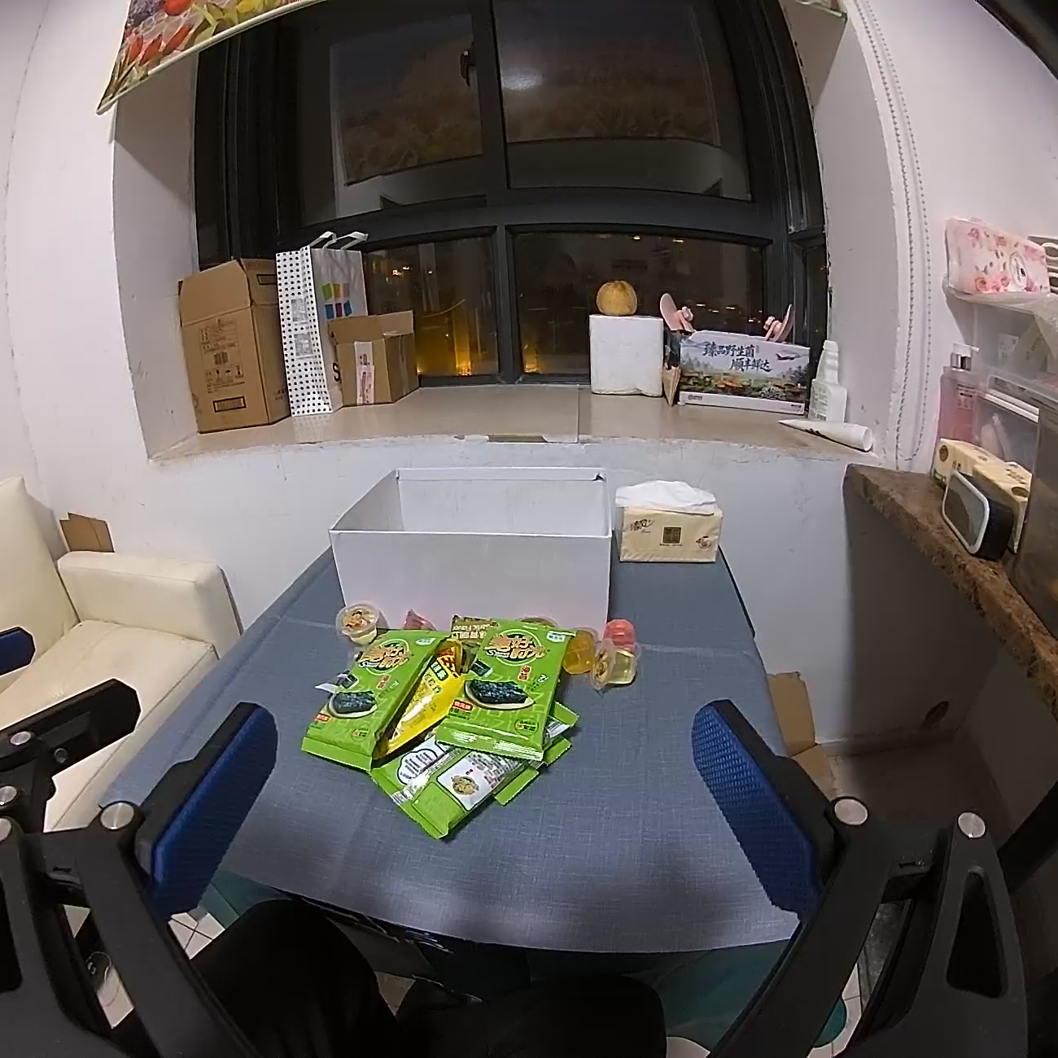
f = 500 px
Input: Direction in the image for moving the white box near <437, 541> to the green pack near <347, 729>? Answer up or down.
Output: Down.
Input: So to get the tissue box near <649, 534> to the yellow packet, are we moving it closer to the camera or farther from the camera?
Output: Closer.
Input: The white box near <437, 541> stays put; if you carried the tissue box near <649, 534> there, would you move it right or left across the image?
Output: Left.
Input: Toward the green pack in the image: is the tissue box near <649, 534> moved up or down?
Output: Down.
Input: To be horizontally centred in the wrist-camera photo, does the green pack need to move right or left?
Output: Right.
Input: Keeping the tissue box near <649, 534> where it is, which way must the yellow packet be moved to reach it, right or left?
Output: Right.
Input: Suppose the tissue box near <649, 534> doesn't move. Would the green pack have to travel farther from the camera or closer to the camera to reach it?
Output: Farther.
